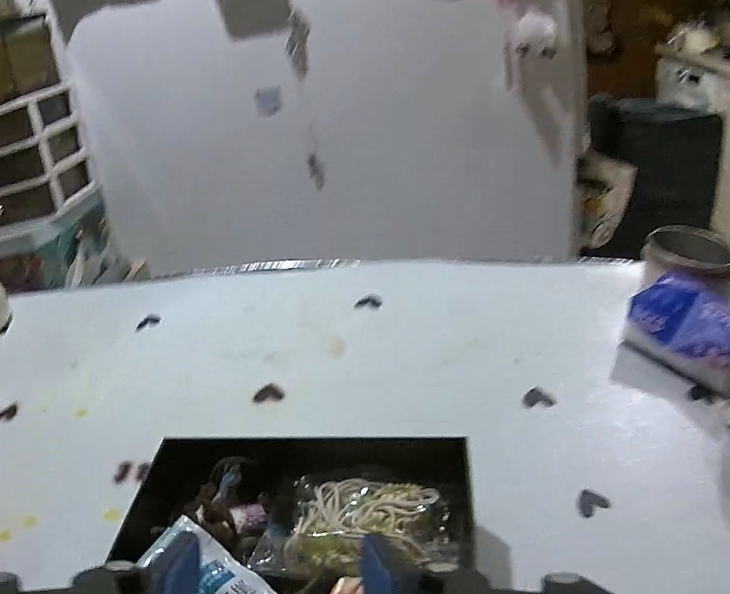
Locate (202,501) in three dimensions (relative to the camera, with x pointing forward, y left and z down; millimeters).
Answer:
(319, 100, 125)

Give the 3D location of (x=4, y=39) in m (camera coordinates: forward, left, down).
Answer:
(0.922, 0.724, -0.599)

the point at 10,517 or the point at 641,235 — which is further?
the point at 641,235

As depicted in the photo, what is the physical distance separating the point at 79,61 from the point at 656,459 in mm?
1354

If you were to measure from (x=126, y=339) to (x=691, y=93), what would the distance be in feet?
9.090

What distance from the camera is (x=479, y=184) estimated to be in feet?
4.037

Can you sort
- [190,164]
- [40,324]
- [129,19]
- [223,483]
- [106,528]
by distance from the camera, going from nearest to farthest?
[223,483]
[106,528]
[40,324]
[129,19]
[190,164]

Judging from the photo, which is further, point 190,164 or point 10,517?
point 190,164

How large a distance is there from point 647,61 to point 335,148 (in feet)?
8.310

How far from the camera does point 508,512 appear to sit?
1.145 ft

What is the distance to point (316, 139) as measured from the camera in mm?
1219

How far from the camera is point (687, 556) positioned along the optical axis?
29.6cm

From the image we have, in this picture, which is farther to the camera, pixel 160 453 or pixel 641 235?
pixel 641 235

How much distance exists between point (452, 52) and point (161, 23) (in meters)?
0.626

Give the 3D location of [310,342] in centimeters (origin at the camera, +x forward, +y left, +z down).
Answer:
(54.9, 5.3, 4.4)

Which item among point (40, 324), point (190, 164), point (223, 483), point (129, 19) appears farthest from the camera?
point (190, 164)

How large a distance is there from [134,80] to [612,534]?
1.275m

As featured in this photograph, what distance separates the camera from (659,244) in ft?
1.882

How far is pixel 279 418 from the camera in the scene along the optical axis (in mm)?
453

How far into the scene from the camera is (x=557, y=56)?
1055mm

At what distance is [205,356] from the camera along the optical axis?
0.547m

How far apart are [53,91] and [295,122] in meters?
0.561

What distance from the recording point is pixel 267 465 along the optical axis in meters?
0.338
